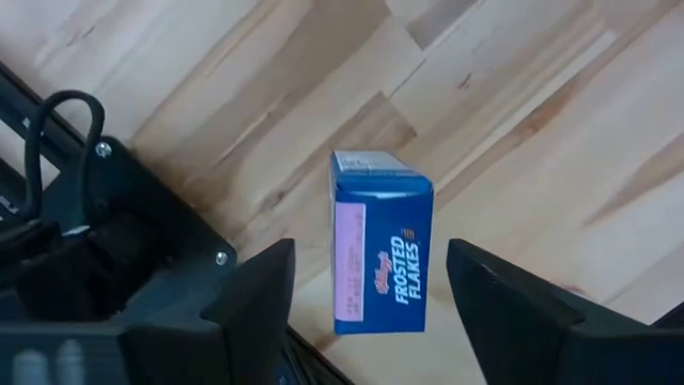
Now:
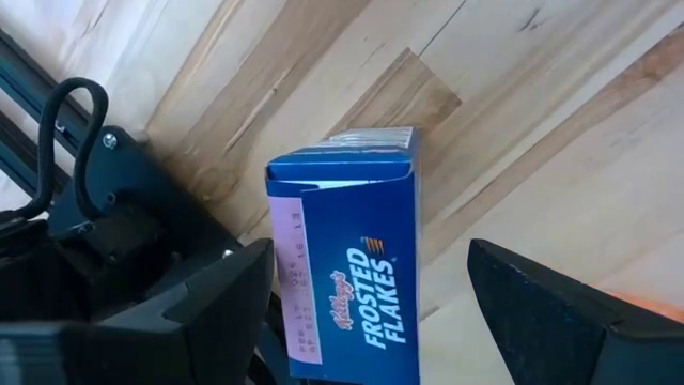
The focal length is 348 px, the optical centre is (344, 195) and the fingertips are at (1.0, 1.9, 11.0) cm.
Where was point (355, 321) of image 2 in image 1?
[390, 286]
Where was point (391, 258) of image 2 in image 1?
[417, 241]
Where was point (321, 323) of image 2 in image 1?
[366, 290]
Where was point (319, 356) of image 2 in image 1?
[361, 315]
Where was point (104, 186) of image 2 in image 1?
[99, 192]
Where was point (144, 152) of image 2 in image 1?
[136, 160]
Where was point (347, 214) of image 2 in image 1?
[394, 214]
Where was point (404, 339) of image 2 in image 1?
[420, 296]
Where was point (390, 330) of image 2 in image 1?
[412, 291]
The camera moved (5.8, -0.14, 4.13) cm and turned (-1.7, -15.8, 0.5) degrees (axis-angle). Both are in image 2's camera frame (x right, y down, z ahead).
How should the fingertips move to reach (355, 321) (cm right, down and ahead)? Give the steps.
In image 1: (390, 286)
Lens distortion: small
With the camera's turn undone = (390, 286) rotated by (1.7, 15.8, -0.5) degrees = (494, 281)
Shift in x = 494 - 355 = 139 px
Pixels from centre = 494 - 344 = 150 px
Depth = (focal length * move right - pixels from centre * move ahead) / shift = (348 * 5.8 - 150 * 4.13) / 139 = (2018.4 - 619.5) / 139 = 1398.9 / 139 = 10.1 cm
Right of the camera = (x - centre x) * depth / focal length = (355 - 344) * 10.1 / 348 = 0.3 cm
Down from the camera = (y - centre y) * depth / focal length = (321 - 195) * 10.1 / 348 = 3.7 cm
Offset = (right, down, depth) - fingertips = (0.3, 3.7, 10.1) - (1.0, 1.9, 11.0) = (-0.7, 1.8, -0.9) cm
If I closed now, would that point be between the fingertips? maybe
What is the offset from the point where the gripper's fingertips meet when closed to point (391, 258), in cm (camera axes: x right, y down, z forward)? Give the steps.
In image 1: (417, 241)
Lens distortion: small
With the camera's turn undone = (417, 241) rotated by (1.7, 15.8, -0.5) degrees = (526, 234)
Shift in x = 526 - 391 = 135 px
Pixels from centre = 526 - 344 = 182 px
Depth = (focal length * move right - pixels from centre * move ahead) / shift = (348 * 5.8 - 182 * 4.13) / 135 = (2018.4 - 751.66) / 135 = 1266.74 / 135 = 9.4 cm
Right of the camera = (x - centre x) * depth / focal length = (391 - 344) * 9.4 / 348 = 1.3 cm
Down from the camera = (y - centre y) * depth / focal length = (258 - 195) * 9.4 / 348 = 1.7 cm
Offset = (right, down, depth) - fingertips = (1.3, 1.7, 9.4) - (1.0, 1.9, 11.0) = (0.3, -0.2, -1.6) cm
If I closed now, would that point be between the fingertips? yes
